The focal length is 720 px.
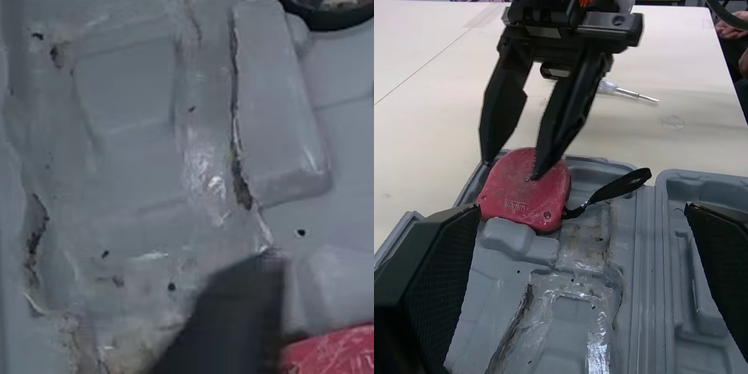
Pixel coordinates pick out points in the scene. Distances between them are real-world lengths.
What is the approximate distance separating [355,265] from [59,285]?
0.07 meters

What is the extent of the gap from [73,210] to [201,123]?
3.8 centimetres

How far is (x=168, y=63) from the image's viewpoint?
196mm

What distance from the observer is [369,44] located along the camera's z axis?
0.18m

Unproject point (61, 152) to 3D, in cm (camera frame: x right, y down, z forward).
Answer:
(-3.1, -0.9, 18.8)

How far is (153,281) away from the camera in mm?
165

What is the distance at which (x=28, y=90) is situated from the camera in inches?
7.76

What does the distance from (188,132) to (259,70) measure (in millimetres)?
24

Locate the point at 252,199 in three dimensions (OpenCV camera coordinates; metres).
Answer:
(0.015, 0.003, 0.166)

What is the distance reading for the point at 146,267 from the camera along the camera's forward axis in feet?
0.55

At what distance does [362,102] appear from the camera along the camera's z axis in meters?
0.17

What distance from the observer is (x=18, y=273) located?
15.8cm

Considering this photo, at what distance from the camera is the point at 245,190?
168 millimetres

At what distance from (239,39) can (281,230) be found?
0.163ft

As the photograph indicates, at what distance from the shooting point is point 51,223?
0.18 m

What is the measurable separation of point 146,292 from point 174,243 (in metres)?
0.01

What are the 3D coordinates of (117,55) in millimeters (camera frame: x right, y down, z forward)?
(-18, -36, 202)

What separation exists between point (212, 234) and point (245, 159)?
19mm
